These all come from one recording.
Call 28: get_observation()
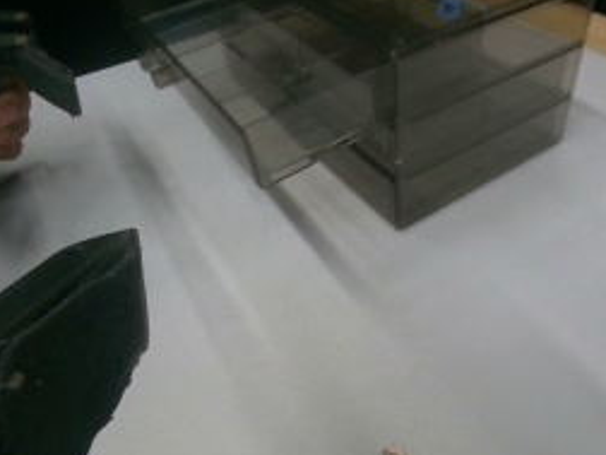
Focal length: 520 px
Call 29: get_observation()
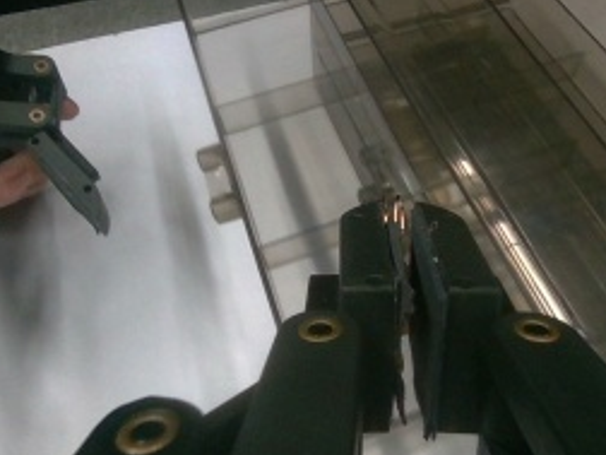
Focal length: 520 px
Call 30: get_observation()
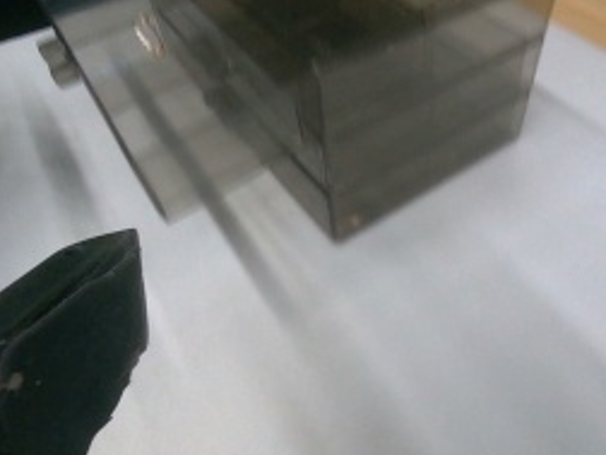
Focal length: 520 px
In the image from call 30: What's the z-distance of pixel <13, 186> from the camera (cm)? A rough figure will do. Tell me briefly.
Approximately 33 centimeters.
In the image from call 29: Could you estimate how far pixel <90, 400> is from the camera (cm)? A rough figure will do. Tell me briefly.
25 centimeters or so.
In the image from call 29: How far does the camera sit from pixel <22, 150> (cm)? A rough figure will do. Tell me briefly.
Roughly 23 centimeters.
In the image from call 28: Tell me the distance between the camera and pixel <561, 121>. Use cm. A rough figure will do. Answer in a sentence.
It's 31 centimeters away.
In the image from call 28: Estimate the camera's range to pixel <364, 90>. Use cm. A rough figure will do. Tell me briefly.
Estimated at 23 centimeters.
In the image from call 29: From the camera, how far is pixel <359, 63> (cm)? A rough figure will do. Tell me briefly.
24 centimeters from the camera.
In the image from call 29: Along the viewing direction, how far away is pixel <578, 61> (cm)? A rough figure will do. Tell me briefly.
27 centimeters, roughly.
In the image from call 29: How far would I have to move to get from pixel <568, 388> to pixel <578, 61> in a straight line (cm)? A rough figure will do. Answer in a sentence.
My estimate is 27 centimeters.
